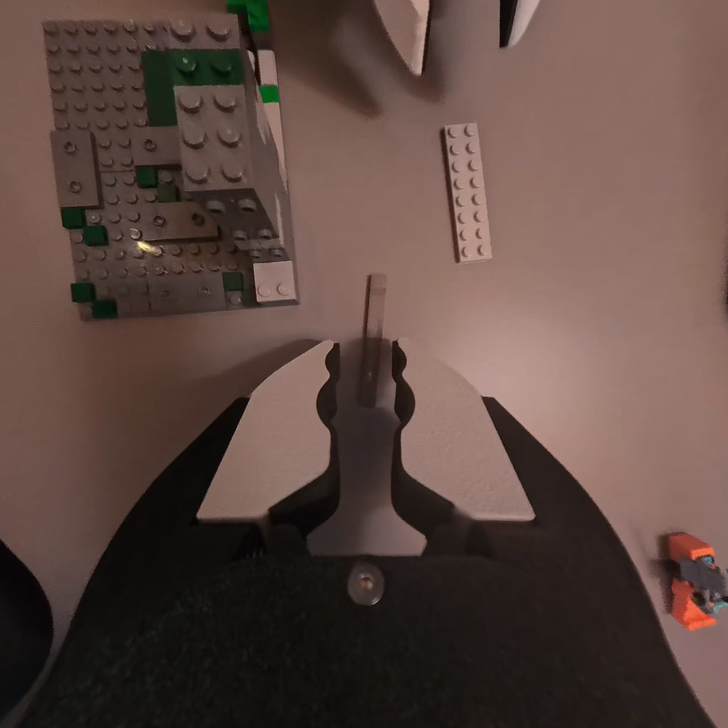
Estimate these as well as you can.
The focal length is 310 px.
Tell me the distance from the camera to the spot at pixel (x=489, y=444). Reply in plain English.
7.9 cm, roughly.
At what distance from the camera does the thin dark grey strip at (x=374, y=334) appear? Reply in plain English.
Somewhere near 15.0 cm.
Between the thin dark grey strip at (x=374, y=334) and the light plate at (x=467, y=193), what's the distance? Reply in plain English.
roughly 8.2 cm
